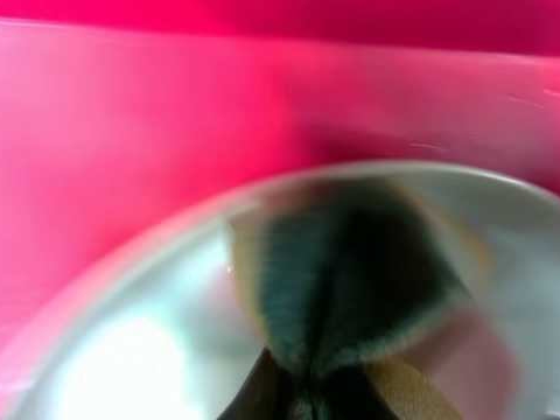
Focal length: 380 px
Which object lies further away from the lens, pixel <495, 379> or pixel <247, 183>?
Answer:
pixel <495, 379>
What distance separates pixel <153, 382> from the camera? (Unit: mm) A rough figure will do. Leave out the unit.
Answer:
93
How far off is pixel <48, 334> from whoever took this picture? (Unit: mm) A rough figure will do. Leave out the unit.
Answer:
88
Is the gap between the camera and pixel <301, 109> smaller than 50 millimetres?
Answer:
nope
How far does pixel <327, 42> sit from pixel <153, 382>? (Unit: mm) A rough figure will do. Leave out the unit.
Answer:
89
